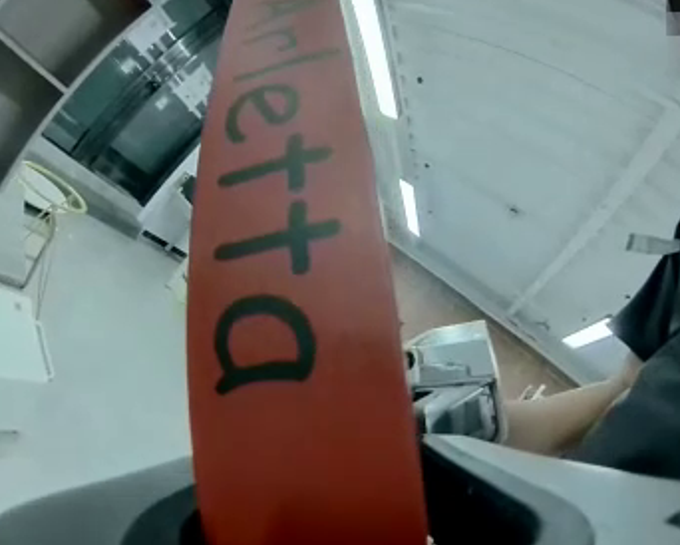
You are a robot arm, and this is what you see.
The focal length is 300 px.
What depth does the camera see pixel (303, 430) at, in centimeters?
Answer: It's roughly 6.2 centimeters from the lens.
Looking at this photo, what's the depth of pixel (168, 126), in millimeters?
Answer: 3204 millimeters.
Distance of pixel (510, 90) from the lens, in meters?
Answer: 1.801 meters from the camera.
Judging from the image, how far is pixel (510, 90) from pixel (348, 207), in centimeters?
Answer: The distance is about 247.2 centimeters.
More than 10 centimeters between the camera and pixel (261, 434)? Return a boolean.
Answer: false
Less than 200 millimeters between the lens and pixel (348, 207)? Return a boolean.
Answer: true
